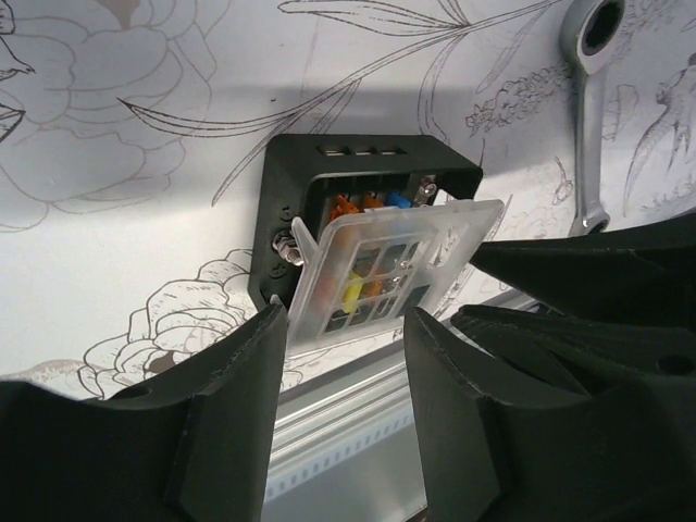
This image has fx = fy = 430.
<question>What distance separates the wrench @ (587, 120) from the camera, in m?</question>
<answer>0.251 m</answer>
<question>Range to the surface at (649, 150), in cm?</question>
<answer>33.7 cm</answer>
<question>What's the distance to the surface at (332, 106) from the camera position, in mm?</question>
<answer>163 mm</answer>
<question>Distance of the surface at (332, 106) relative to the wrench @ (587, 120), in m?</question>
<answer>0.174 m</answer>
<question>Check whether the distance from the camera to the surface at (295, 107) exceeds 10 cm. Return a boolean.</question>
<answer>True</answer>
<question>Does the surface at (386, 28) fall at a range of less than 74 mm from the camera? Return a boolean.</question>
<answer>False</answer>
